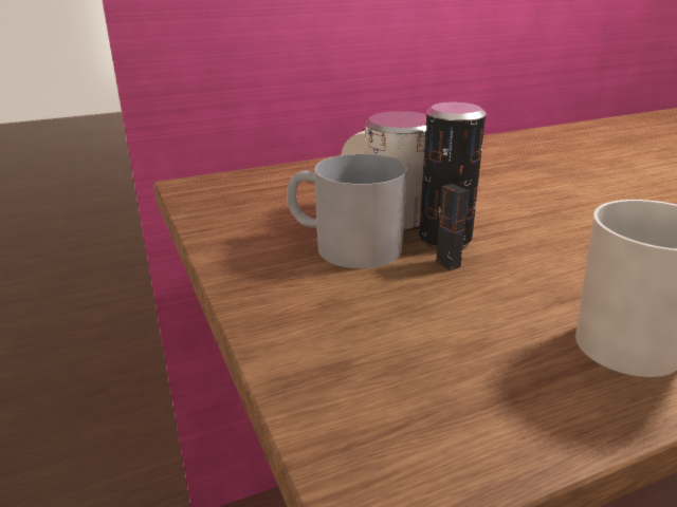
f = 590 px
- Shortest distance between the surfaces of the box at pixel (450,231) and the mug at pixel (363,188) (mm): 34
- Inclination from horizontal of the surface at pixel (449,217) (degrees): 90
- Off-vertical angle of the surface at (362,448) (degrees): 90
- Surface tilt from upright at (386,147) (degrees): 0
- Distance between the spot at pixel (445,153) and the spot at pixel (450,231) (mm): 71
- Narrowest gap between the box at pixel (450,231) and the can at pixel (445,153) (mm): 15
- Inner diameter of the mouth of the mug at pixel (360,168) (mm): 83
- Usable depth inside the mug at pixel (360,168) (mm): 76
